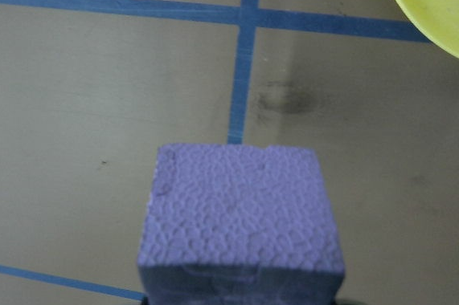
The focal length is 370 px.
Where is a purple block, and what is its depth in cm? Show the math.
Pixel: (239, 257)
Edges: (141, 239), (338, 239)
Apparent size = 338 - 141 = 197 px
Real size: about 5.7 cm
Distance from the camera = focal length * real size / apparent size = 370 * 5.7 / 197 = 10.7 cm
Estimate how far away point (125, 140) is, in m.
0.259
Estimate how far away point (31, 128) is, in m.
0.268
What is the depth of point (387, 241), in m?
0.258
